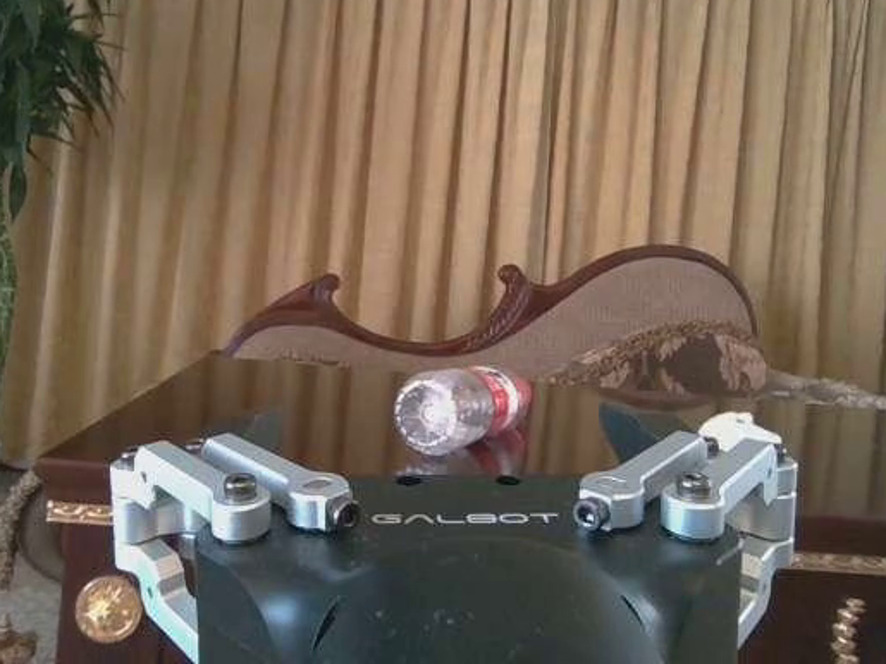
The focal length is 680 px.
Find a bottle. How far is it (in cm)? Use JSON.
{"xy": [449, 406], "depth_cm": 51.0}
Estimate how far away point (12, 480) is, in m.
2.484
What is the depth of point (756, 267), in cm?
276.9
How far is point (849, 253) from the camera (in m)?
2.839
